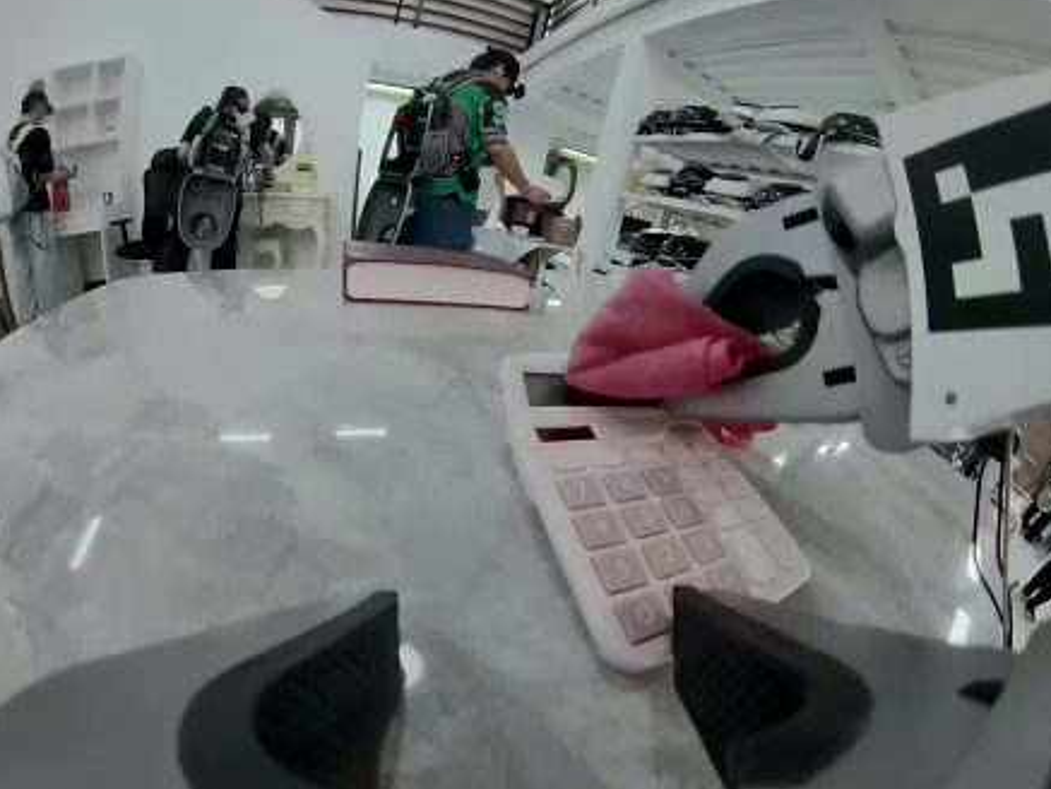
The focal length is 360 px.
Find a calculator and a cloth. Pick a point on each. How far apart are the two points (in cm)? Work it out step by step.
Calculator: pixel (662, 518), depth ≈ 14.1 cm
Cloth: pixel (662, 345), depth ≈ 15.7 cm
Difference in the image plane ≈ 7.4 cm
Depth difference = 15.7 − 14.1 = 1.6 cm
Total distance = √(difference in the image plane² + depth difference²) = √(7.4² + 1.6²) = 7.6 cm
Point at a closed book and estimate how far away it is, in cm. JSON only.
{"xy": [443, 275], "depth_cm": 38.2}
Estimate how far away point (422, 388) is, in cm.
22.9
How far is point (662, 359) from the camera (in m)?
0.151
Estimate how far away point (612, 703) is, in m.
0.092
